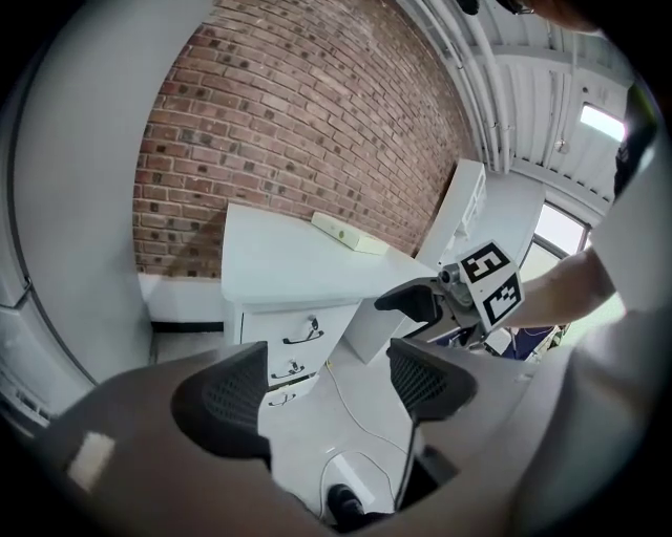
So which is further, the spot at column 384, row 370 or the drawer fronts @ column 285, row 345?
The spot at column 384, row 370
